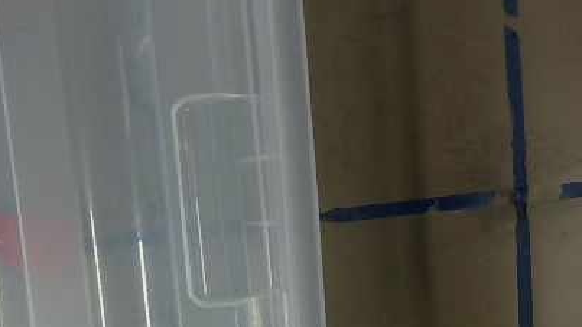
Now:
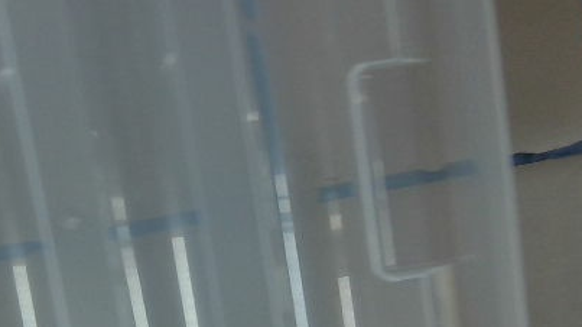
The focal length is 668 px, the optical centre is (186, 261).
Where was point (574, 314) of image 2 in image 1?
out of view
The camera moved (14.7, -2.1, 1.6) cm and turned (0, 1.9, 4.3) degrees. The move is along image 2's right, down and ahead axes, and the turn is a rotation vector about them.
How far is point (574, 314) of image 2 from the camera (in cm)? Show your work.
Match in image 1: out of view, so can't triangulate
Estimated depth ≈ 47.0 cm
